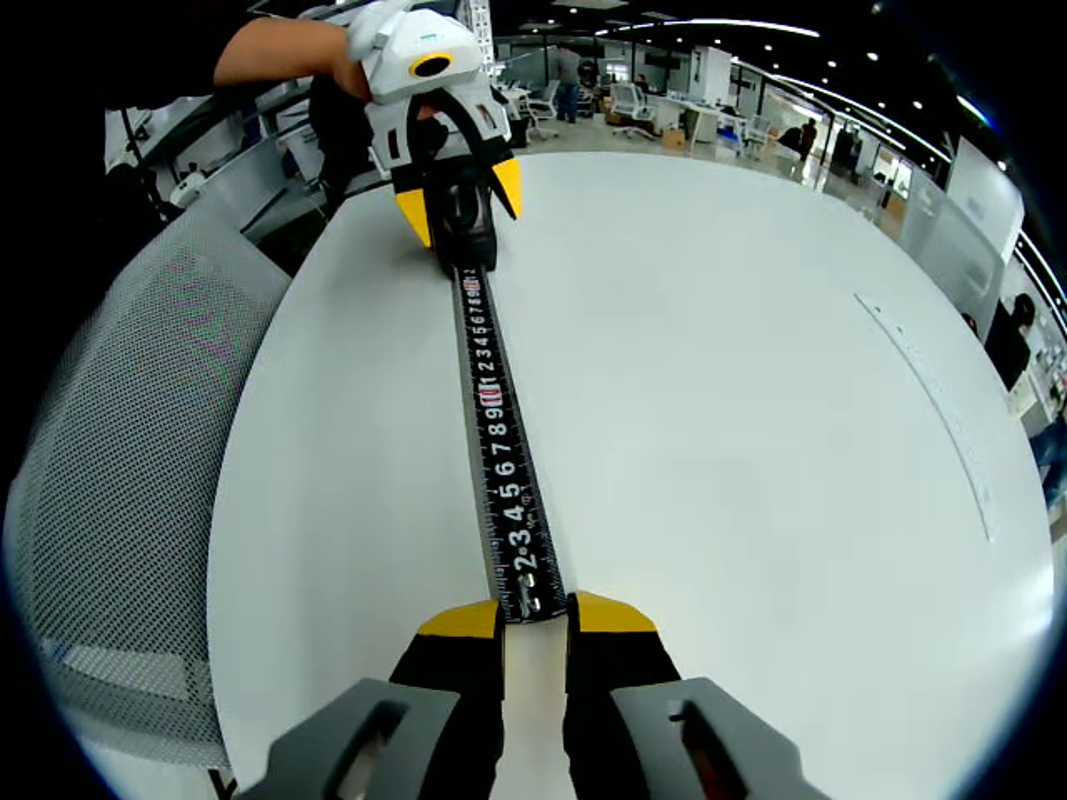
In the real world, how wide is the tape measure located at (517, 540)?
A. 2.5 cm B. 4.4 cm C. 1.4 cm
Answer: A
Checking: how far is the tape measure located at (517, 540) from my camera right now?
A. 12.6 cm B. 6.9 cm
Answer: A
